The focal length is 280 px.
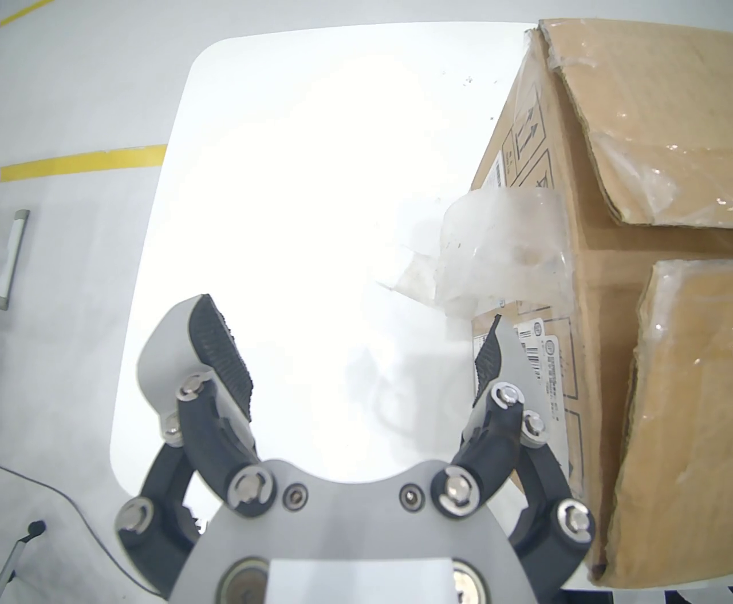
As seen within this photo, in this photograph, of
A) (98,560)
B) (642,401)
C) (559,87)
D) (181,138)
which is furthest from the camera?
(98,560)

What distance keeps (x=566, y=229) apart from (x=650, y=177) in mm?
40

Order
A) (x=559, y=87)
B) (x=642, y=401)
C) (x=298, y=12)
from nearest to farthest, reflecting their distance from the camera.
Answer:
(x=642, y=401), (x=559, y=87), (x=298, y=12)

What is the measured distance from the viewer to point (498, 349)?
0.100m

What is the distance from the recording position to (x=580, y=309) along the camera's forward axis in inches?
3.94

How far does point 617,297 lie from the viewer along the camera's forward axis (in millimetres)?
96

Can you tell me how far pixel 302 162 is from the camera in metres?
0.306

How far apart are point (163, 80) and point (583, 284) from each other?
1702 millimetres

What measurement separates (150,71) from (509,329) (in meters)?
1.791

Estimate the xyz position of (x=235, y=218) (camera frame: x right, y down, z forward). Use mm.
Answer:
(-139, -97, 309)

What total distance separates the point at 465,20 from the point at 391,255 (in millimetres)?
1328

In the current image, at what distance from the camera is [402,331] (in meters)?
0.267

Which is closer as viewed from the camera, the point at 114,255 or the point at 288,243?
the point at 288,243

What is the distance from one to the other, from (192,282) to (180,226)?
0.239ft

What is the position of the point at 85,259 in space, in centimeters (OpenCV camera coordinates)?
(-109.2, -17.9, 103.6)

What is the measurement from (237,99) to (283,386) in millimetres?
356

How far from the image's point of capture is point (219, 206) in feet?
1.033

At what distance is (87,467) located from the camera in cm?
92.3

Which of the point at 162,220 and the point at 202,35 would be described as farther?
the point at 202,35

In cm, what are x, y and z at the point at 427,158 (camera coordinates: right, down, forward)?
(7.4, -15.4, 28.5)

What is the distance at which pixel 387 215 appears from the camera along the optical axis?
0.284 metres

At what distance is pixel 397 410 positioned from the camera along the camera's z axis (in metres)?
0.259

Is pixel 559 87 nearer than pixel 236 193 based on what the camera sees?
Yes
